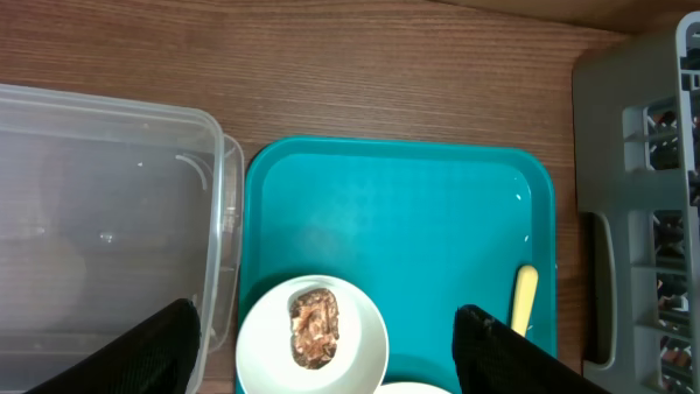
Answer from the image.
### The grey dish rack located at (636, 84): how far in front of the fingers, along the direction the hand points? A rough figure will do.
11in

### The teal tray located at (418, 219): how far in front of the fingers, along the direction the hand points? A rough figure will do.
10in

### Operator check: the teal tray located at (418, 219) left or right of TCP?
right

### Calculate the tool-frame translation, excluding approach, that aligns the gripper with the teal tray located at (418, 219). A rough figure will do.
right: 3in / down: 5in

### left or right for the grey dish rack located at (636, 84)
right

